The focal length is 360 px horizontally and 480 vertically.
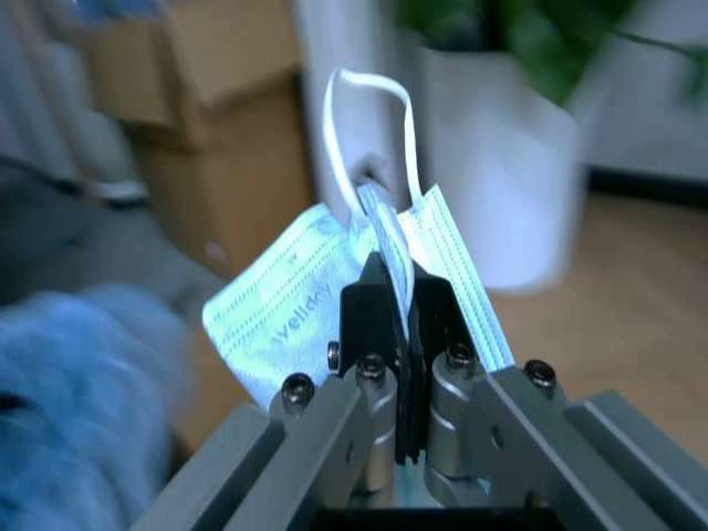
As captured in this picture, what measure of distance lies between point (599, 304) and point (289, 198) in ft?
2.770

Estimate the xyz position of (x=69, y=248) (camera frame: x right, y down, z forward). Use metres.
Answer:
(-1.112, -0.060, 1.408)

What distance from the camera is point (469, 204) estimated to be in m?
0.799

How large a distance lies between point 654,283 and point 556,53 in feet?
1.746

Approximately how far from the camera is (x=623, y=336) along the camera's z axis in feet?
2.375

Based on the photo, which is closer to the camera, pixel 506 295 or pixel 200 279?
pixel 506 295

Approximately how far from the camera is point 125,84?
34.51 inches

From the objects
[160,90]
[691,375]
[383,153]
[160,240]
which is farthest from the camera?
[160,240]

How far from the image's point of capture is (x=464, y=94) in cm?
71.5

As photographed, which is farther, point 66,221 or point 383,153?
point 66,221

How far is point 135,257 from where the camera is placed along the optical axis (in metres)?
1.273

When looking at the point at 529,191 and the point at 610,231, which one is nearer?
the point at 529,191

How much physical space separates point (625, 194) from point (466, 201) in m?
0.617

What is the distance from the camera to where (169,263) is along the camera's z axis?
3.934ft

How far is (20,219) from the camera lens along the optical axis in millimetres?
1693

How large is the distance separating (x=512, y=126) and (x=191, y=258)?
0.981m

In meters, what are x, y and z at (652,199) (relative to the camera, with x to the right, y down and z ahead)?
(0.871, -0.149, 1.020)

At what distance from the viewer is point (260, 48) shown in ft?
2.951

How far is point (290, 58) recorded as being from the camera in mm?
950

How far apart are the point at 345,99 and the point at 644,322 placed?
2.561ft

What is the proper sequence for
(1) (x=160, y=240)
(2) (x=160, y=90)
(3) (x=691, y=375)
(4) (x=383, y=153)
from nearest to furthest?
(3) (x=691, y=375) < (2) (x=160, y=90) < (4) (x=383, y=153) < (1) (x=160, y=240)

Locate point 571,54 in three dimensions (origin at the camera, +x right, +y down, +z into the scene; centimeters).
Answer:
(33.9, -24.5, 54.3)

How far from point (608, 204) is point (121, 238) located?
1696 mm
